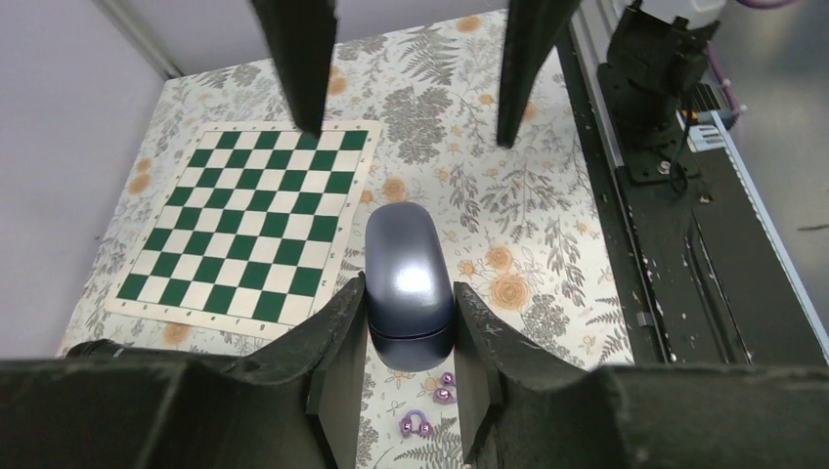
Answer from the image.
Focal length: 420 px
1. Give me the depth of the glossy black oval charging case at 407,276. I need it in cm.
12.8 cm, roughly.
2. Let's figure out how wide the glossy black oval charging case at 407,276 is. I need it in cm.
About 2.6 cm across.
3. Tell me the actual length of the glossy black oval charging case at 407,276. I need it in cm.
5.8 cm, roughly.
